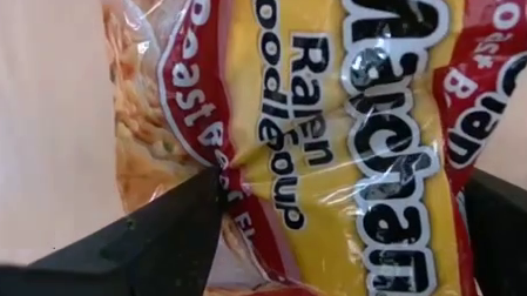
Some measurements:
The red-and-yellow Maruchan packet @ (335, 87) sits 4.2 cm from the gripper's fingertips.
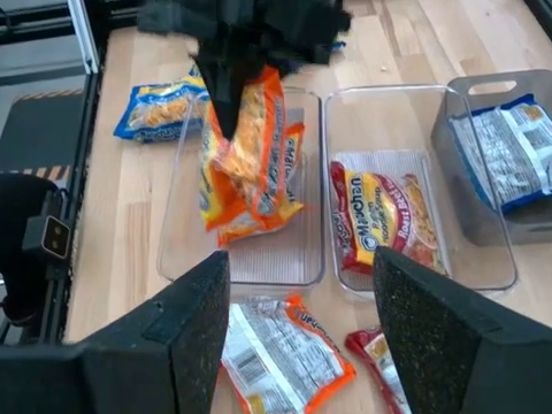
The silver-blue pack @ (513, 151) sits 42.9 cm from the gripper's fingertips.
